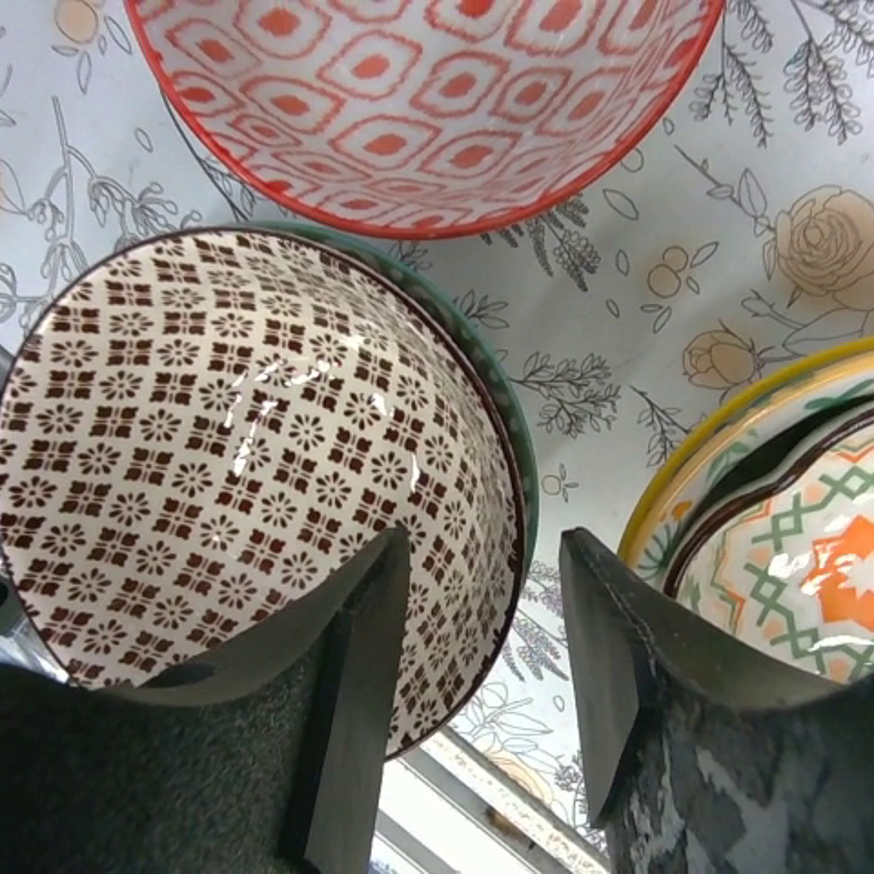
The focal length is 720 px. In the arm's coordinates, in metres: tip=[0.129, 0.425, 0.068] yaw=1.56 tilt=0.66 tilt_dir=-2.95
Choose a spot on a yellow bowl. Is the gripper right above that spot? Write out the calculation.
Yellow bowl: at (794, 372)
Where the gripper would land: (517, 464)
Gap right in the picture ~ 0.059 m
Gap up in the picture ~ 0.035 m
Picture right, in the arm's axes = (cos(yaw), sin(yaw)) = (cos(1.56), sin(1.56)) = (0.011, 1.000)
Picture up, in the arm's axes = (-sin(yaw), cos(yaw)) = (-1.000, 0.011)
Move = gap right * picture right + gap up * picture up = 0.059 * (0.011, 1.000) + 0.035 * (-1.000, 0.011) = (-0.034, 0.059) m
New position = tip + move = (0.129, 0.425) + (-0.034, 0.059) = (0.095, 0.484) m
Length of the move = sqrt((-0.034)**2 + 0.059**2) = 0.068 m
Lined up (within 0.02 m)? 0.068 >= 0.02, so no
